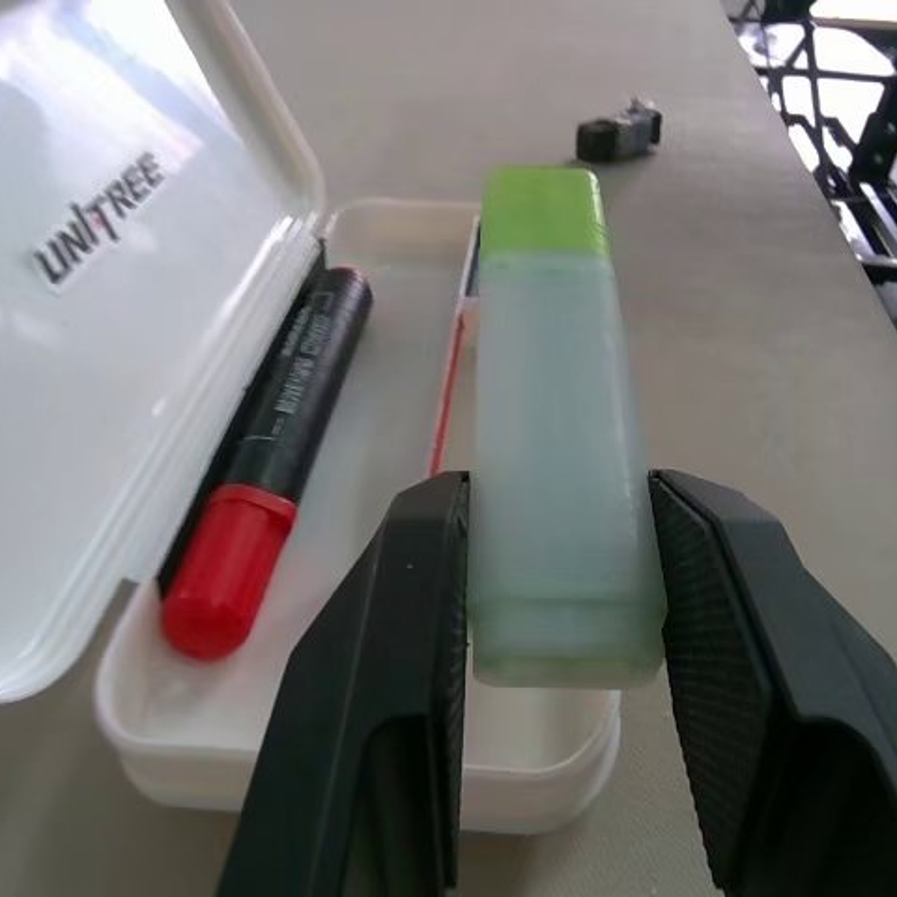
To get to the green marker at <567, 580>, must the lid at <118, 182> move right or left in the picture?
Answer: right
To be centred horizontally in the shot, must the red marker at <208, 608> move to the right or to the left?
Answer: right
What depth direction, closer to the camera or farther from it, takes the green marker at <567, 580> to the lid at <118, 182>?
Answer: farther
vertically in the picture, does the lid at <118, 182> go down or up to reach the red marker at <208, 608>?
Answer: down
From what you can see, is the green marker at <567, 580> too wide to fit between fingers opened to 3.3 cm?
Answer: no
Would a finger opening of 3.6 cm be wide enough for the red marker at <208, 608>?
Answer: yes
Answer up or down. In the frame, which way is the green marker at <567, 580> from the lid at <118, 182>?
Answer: down
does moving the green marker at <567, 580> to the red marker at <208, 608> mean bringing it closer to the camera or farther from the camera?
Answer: farther
